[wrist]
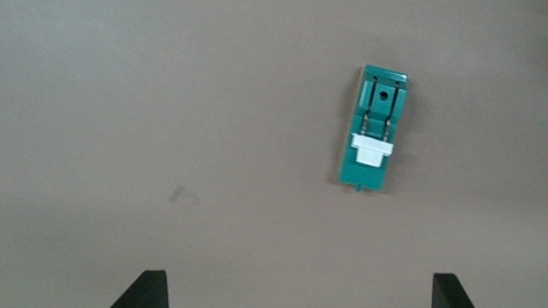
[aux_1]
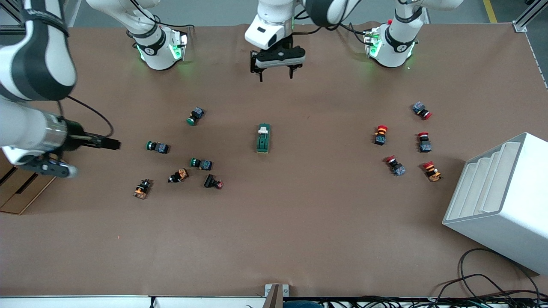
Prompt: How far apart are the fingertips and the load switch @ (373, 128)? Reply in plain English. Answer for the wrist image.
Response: The gap is 279mm.

